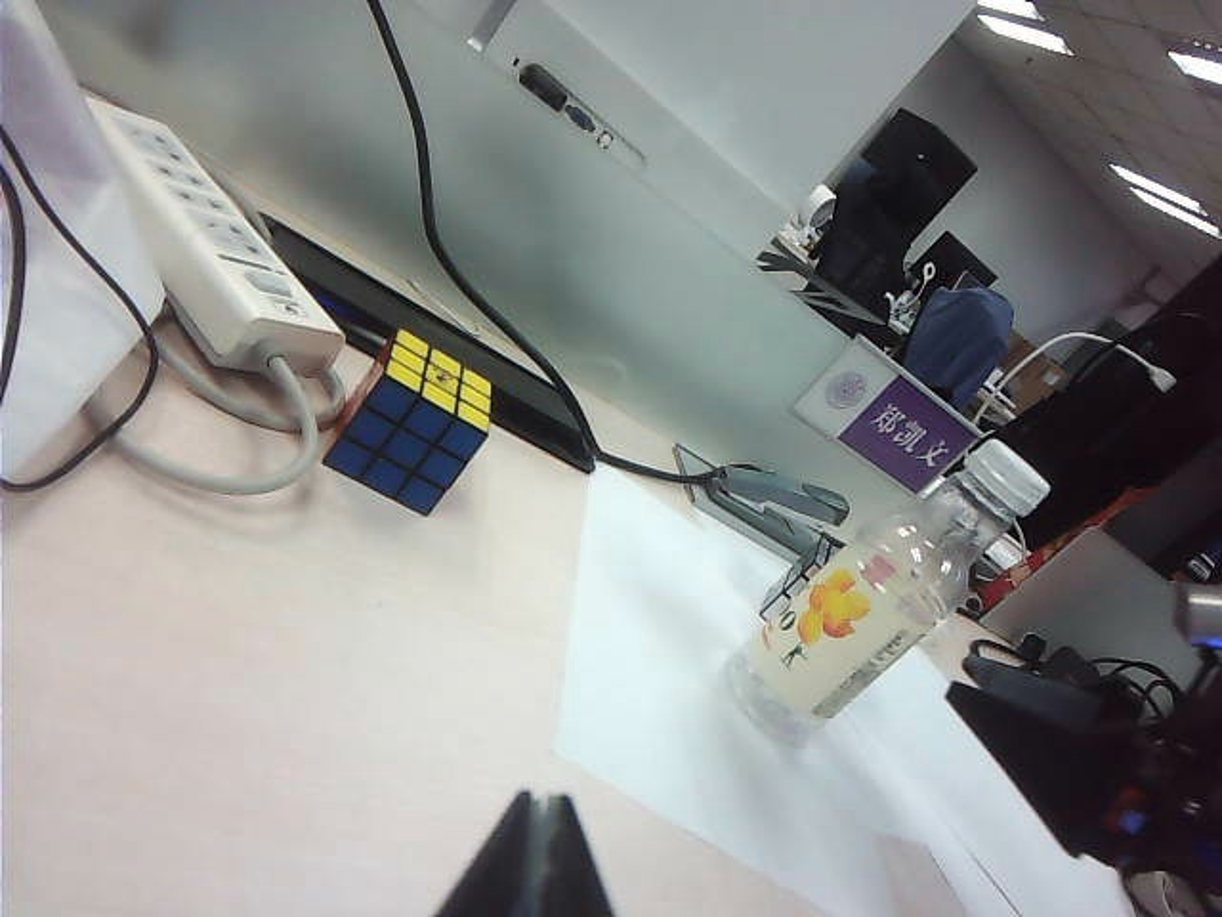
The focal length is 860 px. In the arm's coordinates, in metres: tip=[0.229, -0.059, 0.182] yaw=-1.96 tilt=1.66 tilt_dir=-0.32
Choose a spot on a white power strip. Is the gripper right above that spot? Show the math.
White power strip: at (201, 230)
Where the gripper would land: below the picture
Gap right in the picture ≈ -0.172 m
Gap up in the picture ≈ 0.357 m
Picture right, in the arm's axes = (cos(yaw), sin(yaw)) = (cos(-1.96), sin(-1.96)) = (-0.379, -0.925)
Picture up, in the arm's axes = (-sin(yaw), cos(yaw)) = (0.925, -0.379)
Move = gap right × picture right + gap up × picture up = -0.172 × (-0.379, -0.925) + 0.357 × (0.925, -0.379) = (0.395, 0.024) m
Target = tip + move = (0.229, -0.059) + (0.395, 0.024) = (0.624, -0.035) m
Length of the move = √(0.395² + 0.024²) = 0.396 m
Lined up (within 0.02 m)? 0.396 ≥ 0.02, so no
